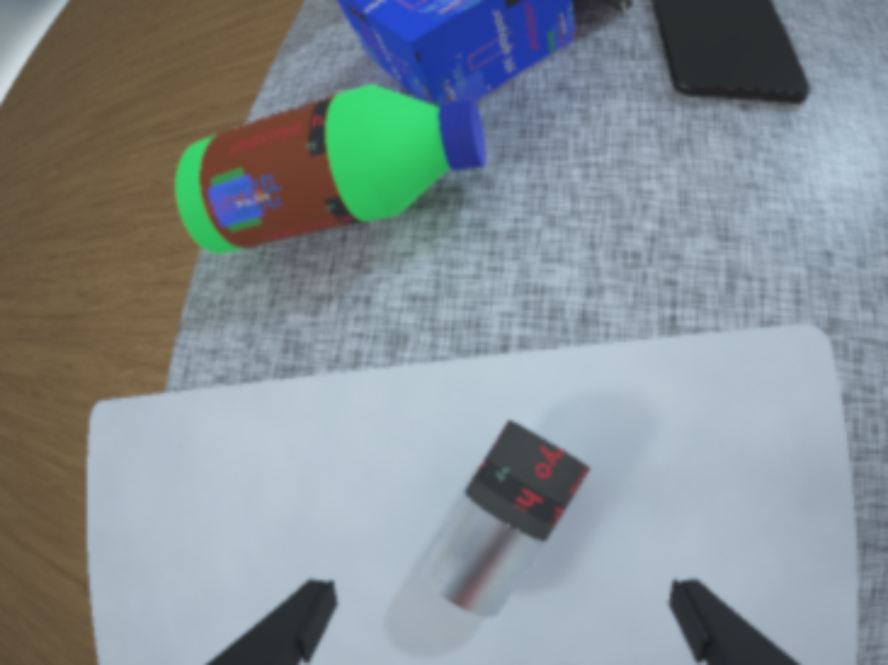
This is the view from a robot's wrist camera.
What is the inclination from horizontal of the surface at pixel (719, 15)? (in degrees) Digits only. 0
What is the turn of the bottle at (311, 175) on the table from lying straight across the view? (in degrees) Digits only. 1
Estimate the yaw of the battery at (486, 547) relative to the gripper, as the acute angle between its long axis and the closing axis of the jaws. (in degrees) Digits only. 58
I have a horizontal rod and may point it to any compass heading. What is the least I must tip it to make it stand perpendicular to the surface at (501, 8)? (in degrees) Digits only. 1
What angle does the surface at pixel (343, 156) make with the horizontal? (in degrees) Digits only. 39
